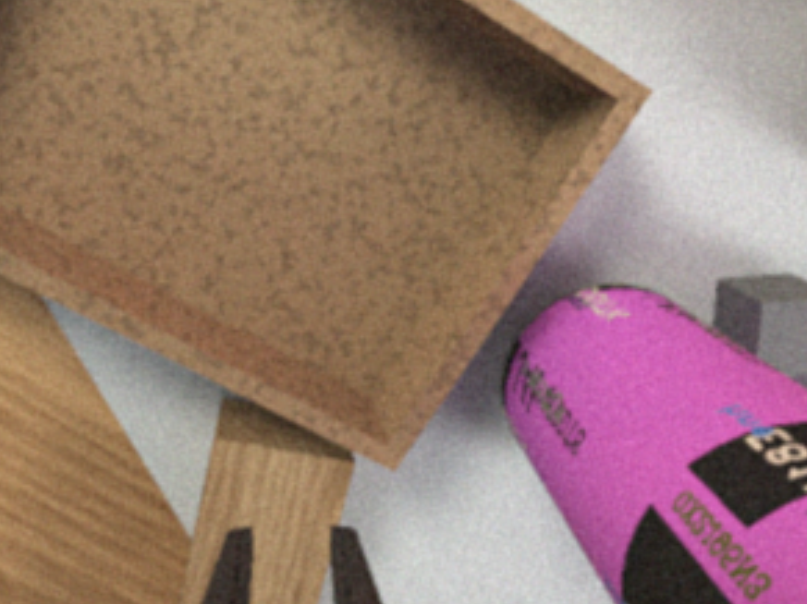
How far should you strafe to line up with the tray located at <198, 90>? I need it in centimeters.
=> 2.0 centimeters left
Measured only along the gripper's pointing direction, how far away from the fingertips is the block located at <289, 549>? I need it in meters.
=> 0.054 meters
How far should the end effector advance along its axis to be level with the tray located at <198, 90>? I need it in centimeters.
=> 6.9 centimeters
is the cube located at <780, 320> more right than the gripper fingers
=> yep
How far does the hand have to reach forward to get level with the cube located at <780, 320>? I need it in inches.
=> 2.2 inches
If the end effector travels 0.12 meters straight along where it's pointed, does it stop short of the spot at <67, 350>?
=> nope
